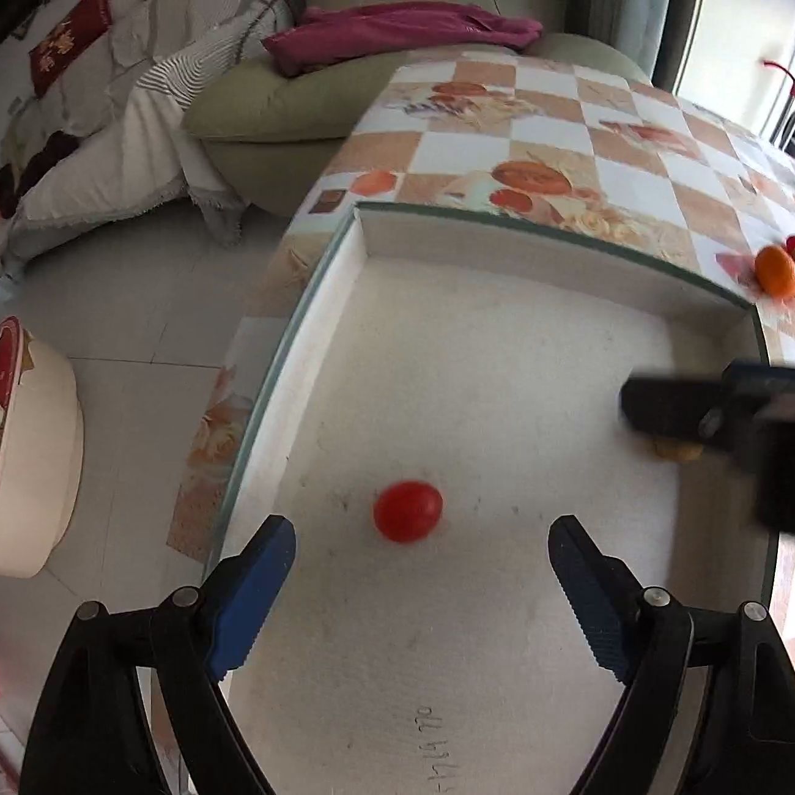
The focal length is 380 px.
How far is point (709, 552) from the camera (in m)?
0.123
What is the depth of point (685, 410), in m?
0.079
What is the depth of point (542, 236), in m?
0.149
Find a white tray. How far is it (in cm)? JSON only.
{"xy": [460, 351], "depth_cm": 16.1}
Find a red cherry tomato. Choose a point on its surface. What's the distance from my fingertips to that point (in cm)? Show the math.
Where the fingertips would meet: pixel (421, 515), depth ≈ 13.1 cm
Red cherry tomato: pixel (410, 506), depth ≈ 12.3 cm
Forward = object depth - fingertip depth = 12.3 - 13.1 = -0.8 cm
Right of the fingertips ≈ -0.4 cm
Down from the fingertips ≈ -0.5 cm
Distance = √(forward² + right² + down²) = √((-0.8)² + (-0.4)² + (-0.5)²) = 1.0 cm
